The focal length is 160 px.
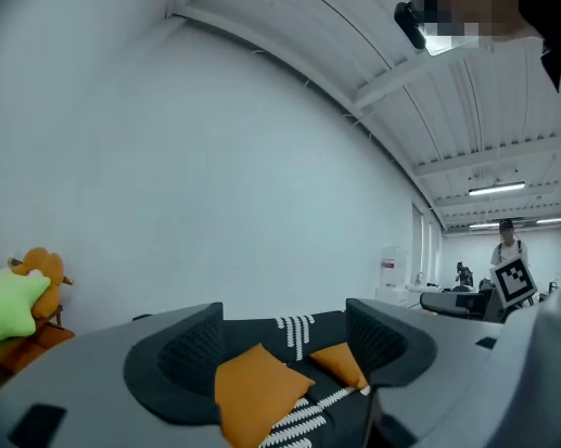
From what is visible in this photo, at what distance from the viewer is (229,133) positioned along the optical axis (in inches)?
36.24

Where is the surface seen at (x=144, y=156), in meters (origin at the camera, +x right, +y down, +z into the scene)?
(-0.696, -0.341, 0.671)

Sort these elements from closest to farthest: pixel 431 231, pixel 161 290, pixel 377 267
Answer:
pixel 161 290
pixel 377 267
pixel 431 231

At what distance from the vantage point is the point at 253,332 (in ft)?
2.669

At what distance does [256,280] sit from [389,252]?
152.3 centimetres

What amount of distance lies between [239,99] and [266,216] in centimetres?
85.0

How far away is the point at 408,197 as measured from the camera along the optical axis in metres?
2.416

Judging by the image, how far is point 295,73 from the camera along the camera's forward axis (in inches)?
49.76

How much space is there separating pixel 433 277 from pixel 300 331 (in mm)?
5054

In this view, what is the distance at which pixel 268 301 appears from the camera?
951 mm

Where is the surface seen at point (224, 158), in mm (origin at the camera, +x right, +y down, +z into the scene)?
(-331, -379, 896)

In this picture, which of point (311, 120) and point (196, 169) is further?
point (311, 120)

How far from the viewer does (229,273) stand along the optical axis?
85.5 cm

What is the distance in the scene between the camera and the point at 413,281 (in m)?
2.455

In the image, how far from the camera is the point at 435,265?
143.11 inches

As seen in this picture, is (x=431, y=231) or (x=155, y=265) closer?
(x=155, y=265)

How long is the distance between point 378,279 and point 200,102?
7.439 ft

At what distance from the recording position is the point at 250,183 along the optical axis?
3.178 ft

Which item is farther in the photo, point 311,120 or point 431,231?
point 431,231

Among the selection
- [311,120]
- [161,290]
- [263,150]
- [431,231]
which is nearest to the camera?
[161,290]

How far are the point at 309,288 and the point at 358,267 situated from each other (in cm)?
62.4

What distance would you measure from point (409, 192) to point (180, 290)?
3.486 m

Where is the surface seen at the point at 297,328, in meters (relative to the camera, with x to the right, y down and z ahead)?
(0.107, 0.676, 0.952)
